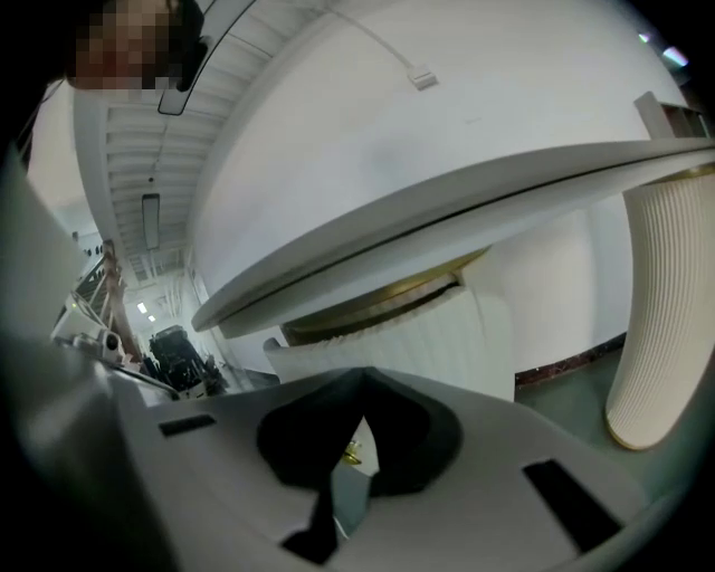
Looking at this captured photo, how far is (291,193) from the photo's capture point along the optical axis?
2.538ft

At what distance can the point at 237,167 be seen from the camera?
37.05 inches

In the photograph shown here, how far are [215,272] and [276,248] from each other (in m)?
1.321

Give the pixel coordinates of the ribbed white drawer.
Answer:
(385, 336)

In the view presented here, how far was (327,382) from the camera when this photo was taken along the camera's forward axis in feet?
0.281

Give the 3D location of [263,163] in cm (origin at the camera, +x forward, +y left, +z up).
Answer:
(81.2, 61.4, 74.4)

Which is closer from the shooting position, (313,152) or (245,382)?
(313,152)

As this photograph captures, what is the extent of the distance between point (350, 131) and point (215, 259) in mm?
1828

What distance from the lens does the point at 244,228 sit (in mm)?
1046

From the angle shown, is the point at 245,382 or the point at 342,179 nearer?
the point at 342,179

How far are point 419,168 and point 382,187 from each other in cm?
15.1

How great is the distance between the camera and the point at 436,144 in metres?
0.454

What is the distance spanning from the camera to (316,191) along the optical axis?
706mm

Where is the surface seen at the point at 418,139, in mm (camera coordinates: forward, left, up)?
(472, -196, 518)

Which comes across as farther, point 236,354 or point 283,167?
point 236,354

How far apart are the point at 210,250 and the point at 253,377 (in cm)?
160.9

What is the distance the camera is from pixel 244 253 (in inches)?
43.98

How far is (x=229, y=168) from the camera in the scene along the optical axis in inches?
39.11
